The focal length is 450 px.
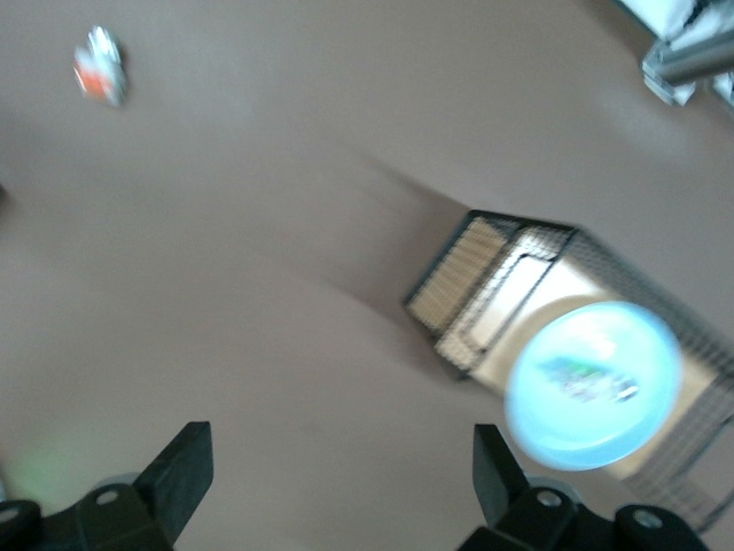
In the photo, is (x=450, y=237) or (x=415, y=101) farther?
(x=450, y=237)

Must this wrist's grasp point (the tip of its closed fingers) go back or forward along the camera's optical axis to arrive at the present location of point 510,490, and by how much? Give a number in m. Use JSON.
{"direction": "back", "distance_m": 0.050}

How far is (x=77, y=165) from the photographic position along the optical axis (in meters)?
0.526

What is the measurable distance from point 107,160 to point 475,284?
1.492 feet

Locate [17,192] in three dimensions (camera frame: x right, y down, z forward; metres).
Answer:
(-0.421, -0.105, 0.526)

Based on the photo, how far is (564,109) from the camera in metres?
0.573

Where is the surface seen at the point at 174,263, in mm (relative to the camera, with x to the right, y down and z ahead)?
(-248, -22, 562)

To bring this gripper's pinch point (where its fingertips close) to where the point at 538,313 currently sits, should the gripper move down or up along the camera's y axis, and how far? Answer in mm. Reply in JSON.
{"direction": "up", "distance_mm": 28}

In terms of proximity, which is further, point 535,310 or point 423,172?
point 423,172

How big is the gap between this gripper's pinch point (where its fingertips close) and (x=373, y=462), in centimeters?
52.8

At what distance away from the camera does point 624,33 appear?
1.841 feet

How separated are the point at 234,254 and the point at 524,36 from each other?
45.5 cm

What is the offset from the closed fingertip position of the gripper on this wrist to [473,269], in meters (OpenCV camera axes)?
(0.123, -0.075, 0.327)

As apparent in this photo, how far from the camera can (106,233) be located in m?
0.546

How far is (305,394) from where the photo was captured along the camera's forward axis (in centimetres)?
61.8

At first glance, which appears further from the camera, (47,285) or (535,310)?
(47,285)

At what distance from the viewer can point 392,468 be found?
2.153 feet

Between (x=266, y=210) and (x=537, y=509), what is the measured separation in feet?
1.671

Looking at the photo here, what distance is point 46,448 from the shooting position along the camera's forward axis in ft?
1.946

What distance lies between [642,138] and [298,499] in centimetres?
69.9

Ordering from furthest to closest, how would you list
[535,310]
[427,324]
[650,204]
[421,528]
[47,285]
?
[421,528] → [650,204] → [47,285] → [427,324] → [535,310]

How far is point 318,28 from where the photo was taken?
0.523 metres

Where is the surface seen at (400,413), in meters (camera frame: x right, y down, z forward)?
(0.043, 0.192, 0.639)

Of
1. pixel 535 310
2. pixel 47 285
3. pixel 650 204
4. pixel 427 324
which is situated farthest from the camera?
pixel 650 204

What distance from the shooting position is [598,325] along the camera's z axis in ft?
1.526

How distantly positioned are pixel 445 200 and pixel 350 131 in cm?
15.0

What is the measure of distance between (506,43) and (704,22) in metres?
0.249
